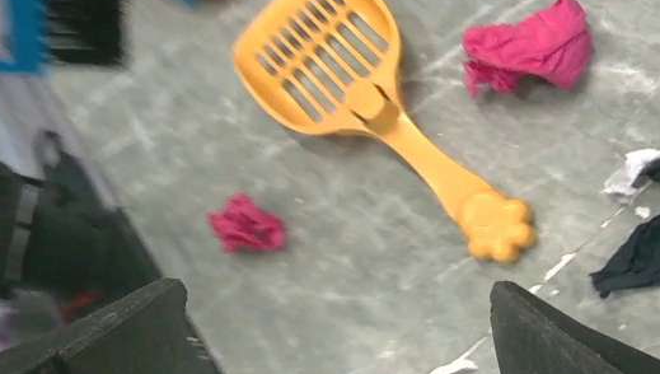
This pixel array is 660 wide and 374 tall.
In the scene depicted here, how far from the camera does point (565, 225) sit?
29.5cm

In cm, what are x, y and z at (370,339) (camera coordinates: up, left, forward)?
(-9.2, -2.5, 32.8)

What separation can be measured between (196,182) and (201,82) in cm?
8.5

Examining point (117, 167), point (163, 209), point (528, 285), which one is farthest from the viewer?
point (117, 167)

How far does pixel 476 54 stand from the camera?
0.999 feet

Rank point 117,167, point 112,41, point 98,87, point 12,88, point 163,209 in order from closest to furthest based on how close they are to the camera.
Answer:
1. point 112,41
2. point 163,209
3. point 117,167
4. point 98,87
5. point 12,88

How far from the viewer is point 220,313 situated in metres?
0.384

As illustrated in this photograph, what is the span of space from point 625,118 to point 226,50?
29.6 cm

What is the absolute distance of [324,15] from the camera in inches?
15.66

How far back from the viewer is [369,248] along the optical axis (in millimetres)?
345

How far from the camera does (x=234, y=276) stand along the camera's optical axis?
0.387 meters

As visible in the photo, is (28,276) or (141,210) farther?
(141,210)

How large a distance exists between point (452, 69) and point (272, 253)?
169mm

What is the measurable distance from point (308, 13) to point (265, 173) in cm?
11.7

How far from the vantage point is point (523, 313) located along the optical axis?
4.58 inches

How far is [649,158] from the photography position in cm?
26.9

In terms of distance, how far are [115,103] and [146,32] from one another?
0.069m

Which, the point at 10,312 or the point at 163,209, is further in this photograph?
the point at 10,312

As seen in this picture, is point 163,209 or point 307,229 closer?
point 307,229

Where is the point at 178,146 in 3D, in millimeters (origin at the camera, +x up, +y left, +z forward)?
(31, 119, 446)

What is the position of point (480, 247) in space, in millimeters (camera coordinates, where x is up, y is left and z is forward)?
(-33, -82, 297)

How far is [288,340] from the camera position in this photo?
0.354 metres

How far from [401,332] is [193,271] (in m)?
0.166
